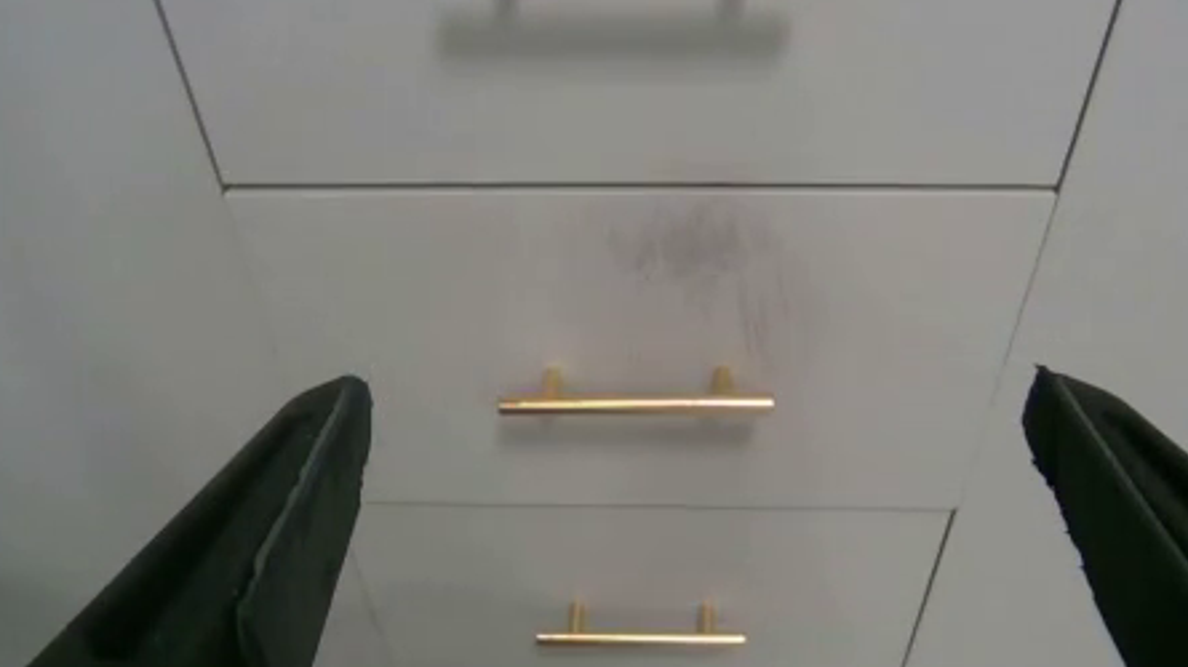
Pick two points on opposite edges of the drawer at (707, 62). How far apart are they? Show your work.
Actual size ≈ 39.0 cm
Edges: (185, 62), (1093, 62)
Apparent size = 1093 − 185 = 908 px
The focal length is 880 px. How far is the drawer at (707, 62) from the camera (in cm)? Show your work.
Depth = focal length × actual size ÷ apparent size = 880 × 39.0 ÷ 908 = 37.8 cm
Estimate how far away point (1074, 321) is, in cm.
47.2
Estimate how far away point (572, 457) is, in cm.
55.2
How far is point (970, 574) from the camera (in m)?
0.645
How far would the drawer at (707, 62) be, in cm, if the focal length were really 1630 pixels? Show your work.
Depth = focal length × actual size ÷ apparent size = 1630 × 39.0 ÷ 908 = 70.0 cm
